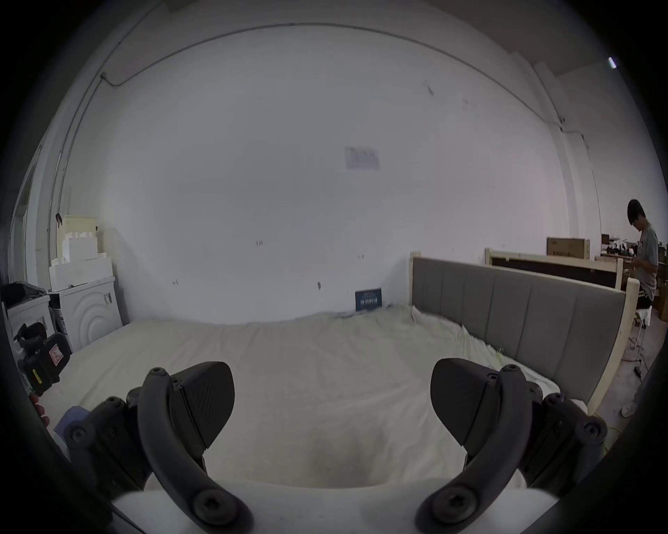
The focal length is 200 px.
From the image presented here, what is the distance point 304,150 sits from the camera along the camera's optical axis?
1.080 metres

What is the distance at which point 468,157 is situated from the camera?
4.129 ft

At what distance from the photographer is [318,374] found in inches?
22.93

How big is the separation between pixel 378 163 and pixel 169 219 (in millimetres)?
1439

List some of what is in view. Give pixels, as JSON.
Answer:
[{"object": "blue shirt", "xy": [71, 418]}, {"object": "grey headboard", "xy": [514, 318]}, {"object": "person", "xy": [645, 248]}]

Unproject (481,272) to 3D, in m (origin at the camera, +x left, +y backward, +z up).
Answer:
(-0.552, -0.608, -0.019)

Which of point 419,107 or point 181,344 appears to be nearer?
point 181,344

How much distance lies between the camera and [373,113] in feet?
3.637

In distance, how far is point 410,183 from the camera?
1208 millimetres

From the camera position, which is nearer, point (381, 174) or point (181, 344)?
point (181, 344)

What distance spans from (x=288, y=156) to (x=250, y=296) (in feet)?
2.898

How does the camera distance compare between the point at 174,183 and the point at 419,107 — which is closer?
the point at 174,183

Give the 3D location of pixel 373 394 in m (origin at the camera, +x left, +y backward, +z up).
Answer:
(-0.109, -0.469, -0.352)

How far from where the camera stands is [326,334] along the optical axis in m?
0.886

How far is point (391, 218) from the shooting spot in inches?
47.79

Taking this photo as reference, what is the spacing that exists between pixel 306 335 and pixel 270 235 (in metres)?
0.608

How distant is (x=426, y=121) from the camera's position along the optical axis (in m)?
1.169

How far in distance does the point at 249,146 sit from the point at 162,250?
2.959 ft
